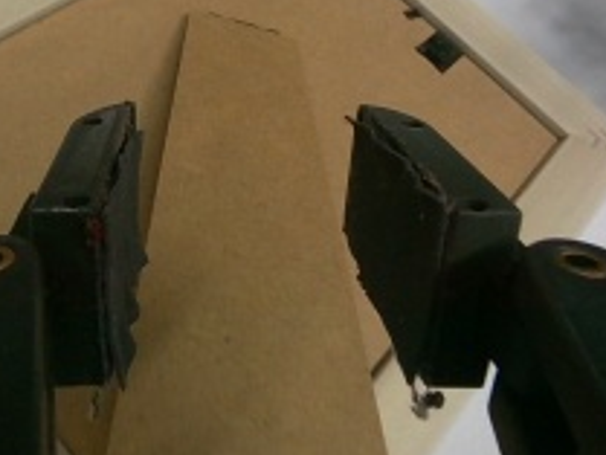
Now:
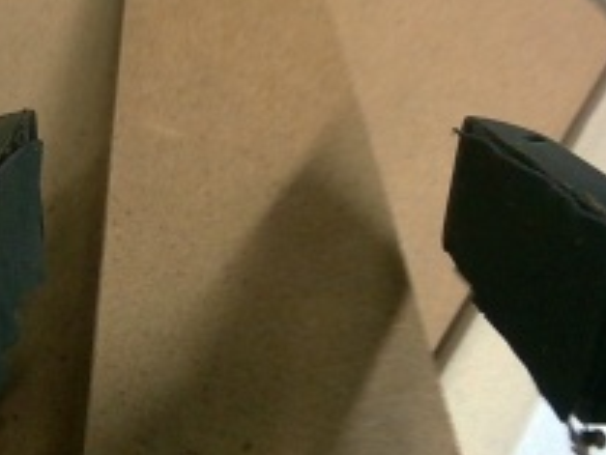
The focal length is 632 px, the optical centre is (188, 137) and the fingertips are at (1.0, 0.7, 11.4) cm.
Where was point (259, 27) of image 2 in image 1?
[261, 115]
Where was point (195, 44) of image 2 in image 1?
[217, 122]
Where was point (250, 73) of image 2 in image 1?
[251, 141]
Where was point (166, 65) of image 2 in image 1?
[197, 132]
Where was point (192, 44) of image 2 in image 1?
[215, 122]
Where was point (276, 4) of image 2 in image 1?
[274, 102]
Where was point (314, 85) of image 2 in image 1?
[295, 151]
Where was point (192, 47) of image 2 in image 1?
[215, 123]
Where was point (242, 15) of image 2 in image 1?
[250, 107]
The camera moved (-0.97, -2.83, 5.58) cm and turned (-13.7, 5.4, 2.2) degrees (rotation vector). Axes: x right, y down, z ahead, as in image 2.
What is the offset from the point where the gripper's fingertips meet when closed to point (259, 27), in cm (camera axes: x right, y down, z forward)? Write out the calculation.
Match in image 1: (261, 115)
Lens distortion: small
Corrected for the turn = (261, 115) rotated by (13.7, -5.4, -2.2) degrees = (199, -42)
Parallax in y = -42 - 27 = -69 px
Pixels from centre = -42 - 137 = -179 px
Depth = (focal length * move down - pixels from centre * move ahead) / parallax = (632 * (-2.83) - (-179) * 5.58) / (-69) = (-1788.56 - (-998.82)) / (-69) = -789.74 / (-69) = 11.4 cm
Right of the camera = (x - centre x) * depth / focal length = (259 - 188) * 11.4 / 632 = 1.3 cm
Down from the camera = (y - centre y) * depth / focal length = (27 - 137) * 11.4 / 632 = -2.0 cm
From the fingertips = (right, down, depth) - fingertips = (1.3, -2.0, 11.4) - (1.0, 0.7, 11.4) = (0.3, -2.7, 0.0) cm
Is that point where the fingertips would close? no
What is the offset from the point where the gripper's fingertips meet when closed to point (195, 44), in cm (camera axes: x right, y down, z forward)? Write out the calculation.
Match in image 1: (217, 122)
Lens distortion: small
Corrected for the turn = (217, 122) rotated by (13.7, -5.4, -2.2) degrees = (153, -33)
Parallax in y = -33 - 44 = -77 px
Pixels from centre = -33 - 137 = -170 px
Depth = (focal length * move down - pixels from centre * move ahead) / parallax = (632 * (-2.83) - (-170) * 5.58) / (-77) = (-1788.56 - (-948.6)) / (-77) = -839.96 / (-77) = 10.9 cm
Right of the camera = (x - centre x) * depth / focal length = (195 - 188) * 10.9 / 632 = 0.1 cm
Down from the camera = (y - centre y) * depth / focal length = (44 - 137) * 10.9 / 632 = -1.6 cm
From the fingertips = (right, down, depth) - fingertips = (0.1, -1.6, 10.9) - (1.0, 0.7, 11.4) = (-0.9, -2.3, -0.5) cm
Is that point where the fingertips would close? no
